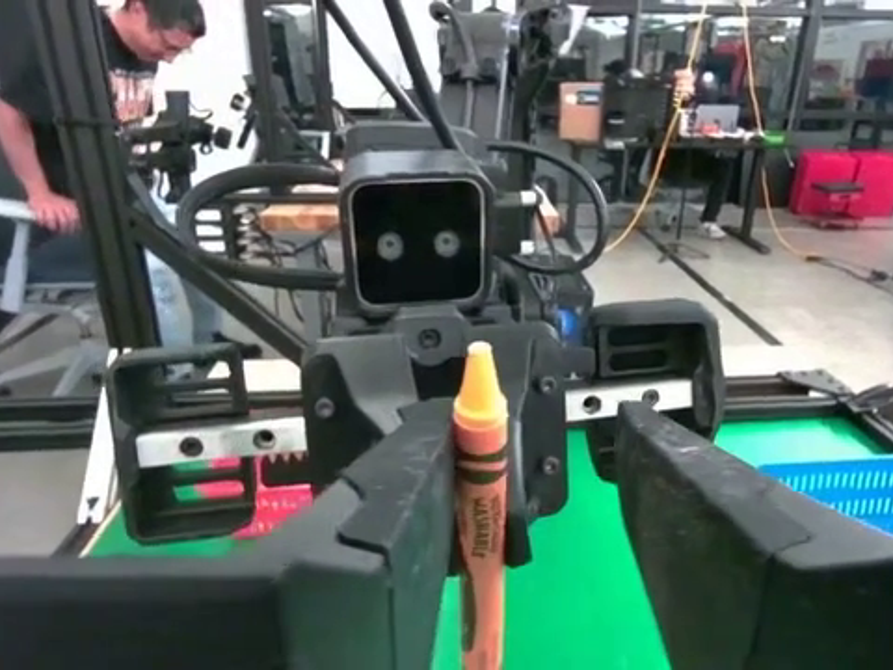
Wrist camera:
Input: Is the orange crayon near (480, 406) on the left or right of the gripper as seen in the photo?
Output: Left
